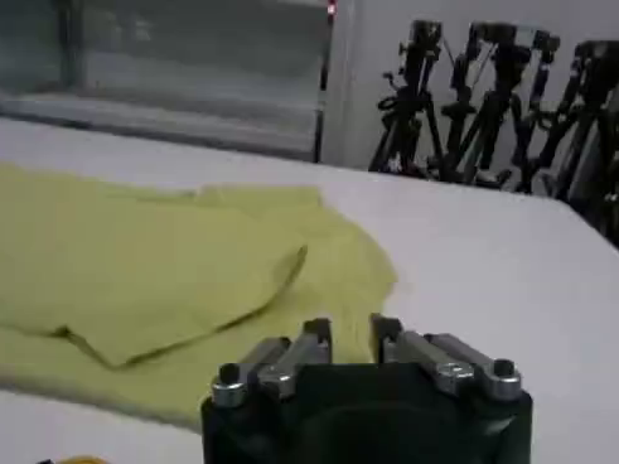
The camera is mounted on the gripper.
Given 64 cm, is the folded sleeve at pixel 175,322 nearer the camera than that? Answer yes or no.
yes
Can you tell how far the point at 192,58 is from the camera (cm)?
The camera is 147.6 cm from the point at 192,58.
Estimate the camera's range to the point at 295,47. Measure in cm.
The camera is 140.8 cm from the point at 295,47.
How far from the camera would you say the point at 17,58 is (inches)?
It's roughly 51.6 in from the lens.
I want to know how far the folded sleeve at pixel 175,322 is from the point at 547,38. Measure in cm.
128.4 cm
